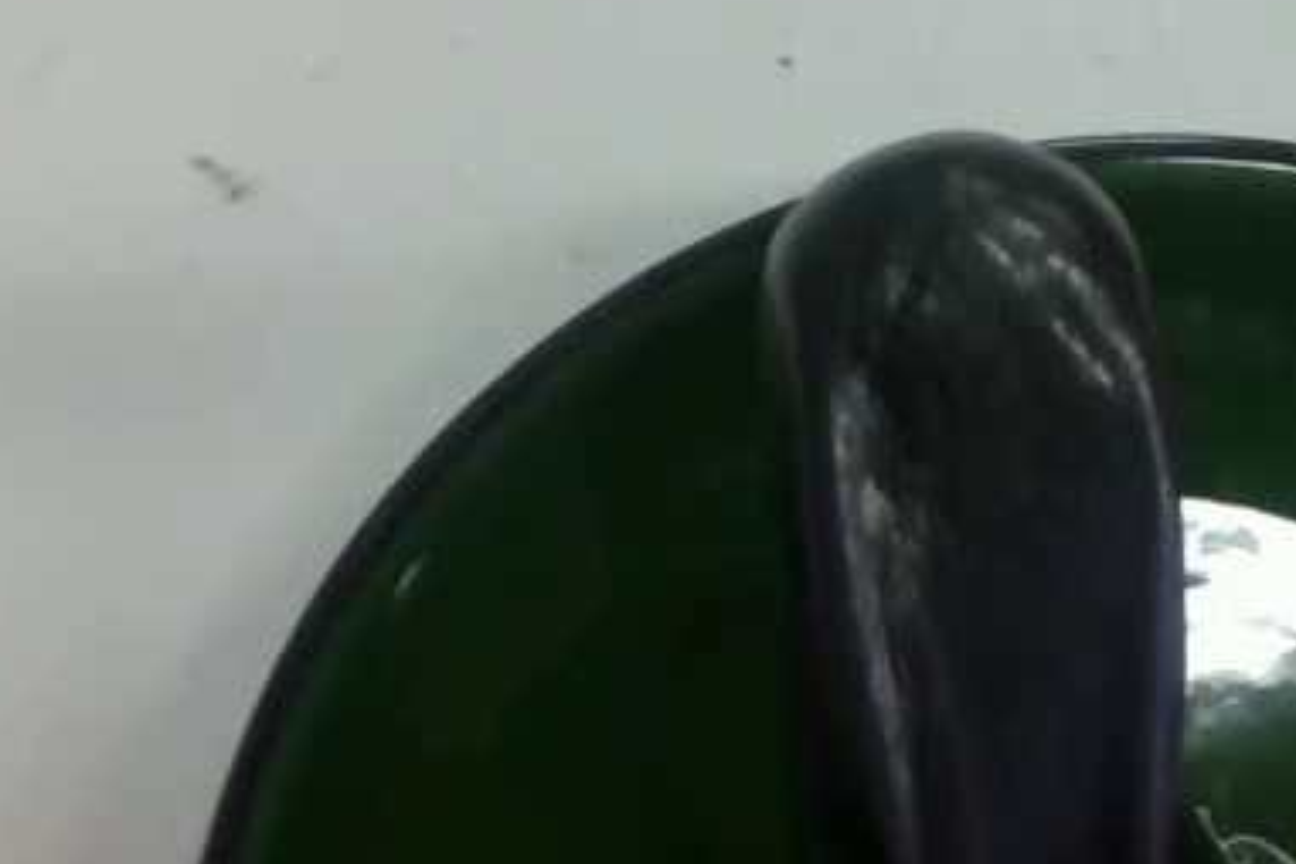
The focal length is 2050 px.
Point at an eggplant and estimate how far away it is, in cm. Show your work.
Position in the image: (991, 648)
Edge pixels: (821, 674), (1181, 621)
Span in pixels = sqrt((1181 - 821)^2 + (674 - 621)^2) = 364 px
Physical span ≈ 2.8 cm
Depth = focal length * physical span / span in pixels = 2050 * 2.8 / 364 = 15.8 cm
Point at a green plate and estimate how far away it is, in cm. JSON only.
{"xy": [494, 753], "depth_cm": 25.2}
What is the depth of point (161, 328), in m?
0.29
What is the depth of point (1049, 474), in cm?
15.8
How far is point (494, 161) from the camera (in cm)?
30.2
